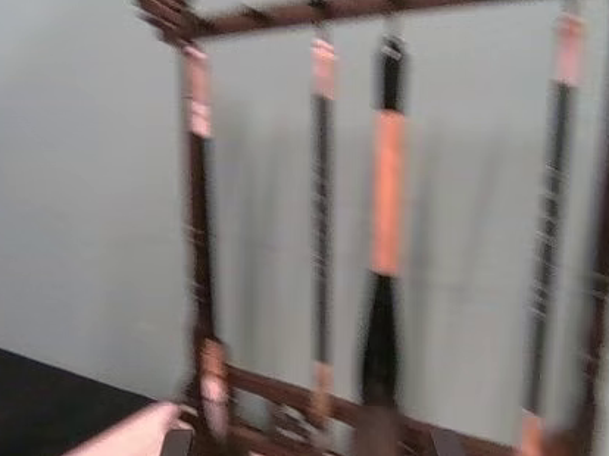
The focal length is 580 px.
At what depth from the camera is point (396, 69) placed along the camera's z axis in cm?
31.2

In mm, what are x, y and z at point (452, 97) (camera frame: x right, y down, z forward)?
(102, -90, 412)

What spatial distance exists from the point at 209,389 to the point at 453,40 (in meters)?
0.31

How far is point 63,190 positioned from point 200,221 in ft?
1.17

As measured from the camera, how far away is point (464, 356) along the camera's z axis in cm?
42.5

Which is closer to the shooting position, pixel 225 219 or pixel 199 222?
pixel 199 222

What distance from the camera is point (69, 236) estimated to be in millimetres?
703

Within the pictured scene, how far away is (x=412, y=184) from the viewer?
0.44m

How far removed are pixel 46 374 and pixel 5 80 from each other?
379 mm

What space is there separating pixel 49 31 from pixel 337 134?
409 mm

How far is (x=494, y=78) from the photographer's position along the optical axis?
0.39 m

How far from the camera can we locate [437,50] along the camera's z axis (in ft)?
1.36

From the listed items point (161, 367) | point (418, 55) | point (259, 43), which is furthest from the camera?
point (161, 367)

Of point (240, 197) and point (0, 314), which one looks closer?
point (240, 197)

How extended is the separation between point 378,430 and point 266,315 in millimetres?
201

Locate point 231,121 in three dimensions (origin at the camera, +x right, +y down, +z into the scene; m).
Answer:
(-0.067, -0.097, 0.535)

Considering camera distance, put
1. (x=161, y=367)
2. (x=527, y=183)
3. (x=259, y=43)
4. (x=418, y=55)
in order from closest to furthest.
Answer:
(x=527, y=183)
(x=418, y=55)
(x=259, y=43)
(x=161, y=367)

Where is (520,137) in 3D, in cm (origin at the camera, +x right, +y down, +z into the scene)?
(14.1, -5.9, 38.8)

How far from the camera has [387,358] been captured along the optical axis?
1.150 feet

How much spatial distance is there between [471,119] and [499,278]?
11.1 centimetres

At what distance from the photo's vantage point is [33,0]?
2.228 feet

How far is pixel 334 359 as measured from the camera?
1.623 ft

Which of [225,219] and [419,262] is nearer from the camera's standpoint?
[419,262]
